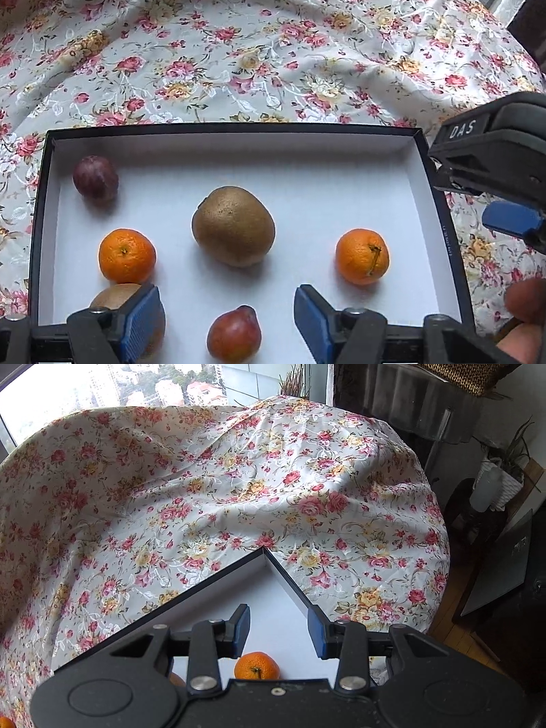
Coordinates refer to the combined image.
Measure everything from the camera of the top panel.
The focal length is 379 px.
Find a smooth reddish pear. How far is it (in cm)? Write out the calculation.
Pixel: (234, 336)
Opposite edges: (207, 349), (260, 327)
Apparent size = sqrt((260 - 207)^2 + (349 - 327)^2) = 57 px
Physical size ≈ 3.8 cm
Depth = focal length * physical size / apparent size = 379 * 3.8 / 57 = 25.3 cm
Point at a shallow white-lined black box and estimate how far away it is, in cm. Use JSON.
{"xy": [418, 178], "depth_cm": 31.3}
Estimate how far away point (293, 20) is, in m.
0.414
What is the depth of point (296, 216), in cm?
30.0
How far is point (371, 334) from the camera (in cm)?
8.6
